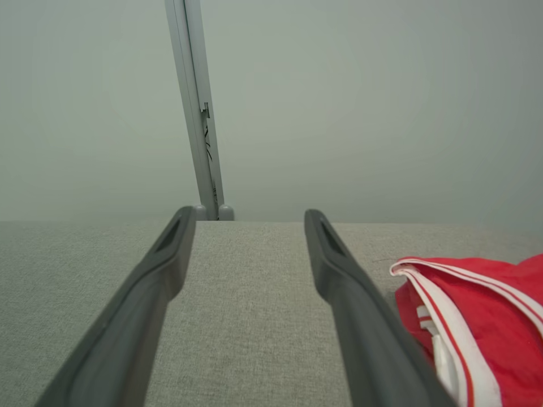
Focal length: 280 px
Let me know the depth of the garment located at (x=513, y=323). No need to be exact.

19 centimetres

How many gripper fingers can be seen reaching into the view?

Two gripper fingers are visible.

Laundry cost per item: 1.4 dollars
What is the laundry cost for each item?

1.4 dollars

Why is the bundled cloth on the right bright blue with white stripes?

The cloth isn't blue; it's red with white stripes.

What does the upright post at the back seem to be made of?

It seems to be made of metal, probably aluminium.

